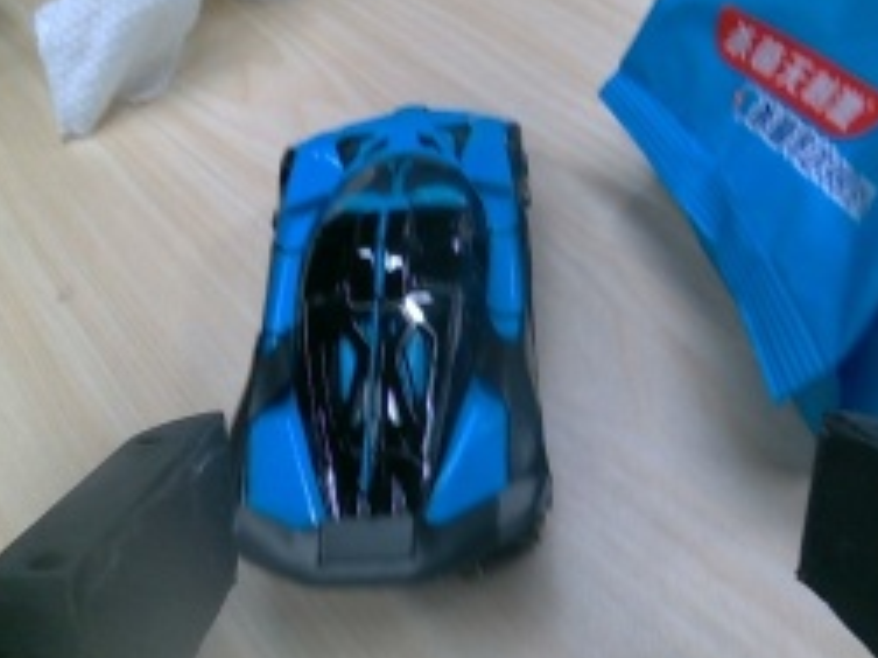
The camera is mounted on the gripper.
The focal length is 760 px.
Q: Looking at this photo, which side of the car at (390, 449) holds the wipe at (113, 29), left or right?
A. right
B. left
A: B
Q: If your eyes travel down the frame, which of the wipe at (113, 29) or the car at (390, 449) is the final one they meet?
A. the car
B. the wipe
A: A
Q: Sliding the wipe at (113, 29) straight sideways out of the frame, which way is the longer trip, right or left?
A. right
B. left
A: A
